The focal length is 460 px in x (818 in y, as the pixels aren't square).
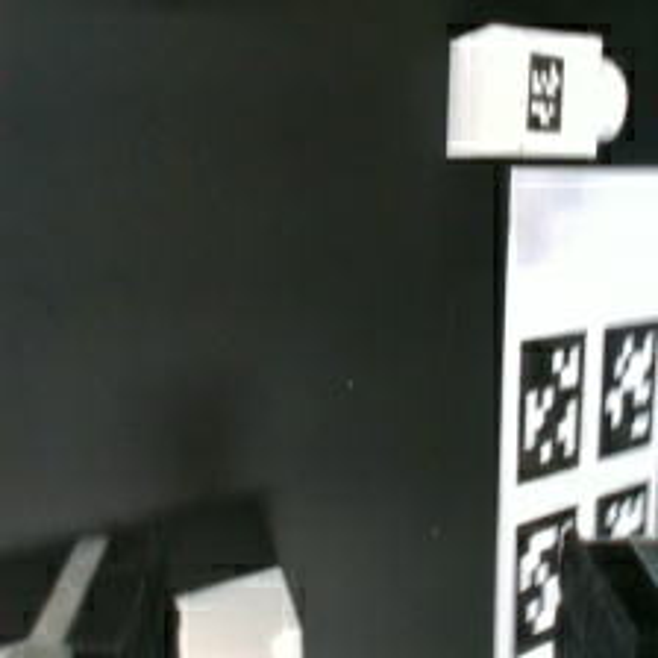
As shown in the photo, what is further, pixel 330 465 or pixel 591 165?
pixel 591 165

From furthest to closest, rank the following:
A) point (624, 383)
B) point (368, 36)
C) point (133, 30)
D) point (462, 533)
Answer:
point (624, 383) → point (462, 533) → point (368, 36) → point (133, 30)

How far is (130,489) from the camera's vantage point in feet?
0.62

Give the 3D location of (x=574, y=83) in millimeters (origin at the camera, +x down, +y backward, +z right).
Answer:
(-62, -214, 111)

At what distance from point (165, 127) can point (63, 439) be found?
7.8 cm

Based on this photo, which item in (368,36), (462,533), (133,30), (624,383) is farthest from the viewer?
(624,383)

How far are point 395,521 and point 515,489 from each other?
7.6 centimetres

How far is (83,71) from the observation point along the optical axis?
17.0 cm

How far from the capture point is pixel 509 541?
26.5 centimetres

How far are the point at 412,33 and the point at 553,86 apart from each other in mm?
65

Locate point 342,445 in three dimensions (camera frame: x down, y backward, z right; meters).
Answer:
(0.033, -0.222, 0.004)

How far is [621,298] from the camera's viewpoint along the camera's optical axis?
0.919 feet

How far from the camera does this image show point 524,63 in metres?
0.20

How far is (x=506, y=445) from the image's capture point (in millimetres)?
258

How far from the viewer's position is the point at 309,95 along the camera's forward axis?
20.1cm

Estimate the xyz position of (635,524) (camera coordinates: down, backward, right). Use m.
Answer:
(0.074, -0.305, 0.198)

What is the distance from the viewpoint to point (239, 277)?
19.7 centimetres

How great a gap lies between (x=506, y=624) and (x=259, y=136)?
0.21 m

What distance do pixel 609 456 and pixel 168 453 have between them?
0.26m

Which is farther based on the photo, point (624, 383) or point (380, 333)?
point (624, 383)

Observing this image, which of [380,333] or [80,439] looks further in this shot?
[380,333]

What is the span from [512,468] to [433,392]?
6.0 centimetres

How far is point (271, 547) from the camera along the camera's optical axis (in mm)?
214
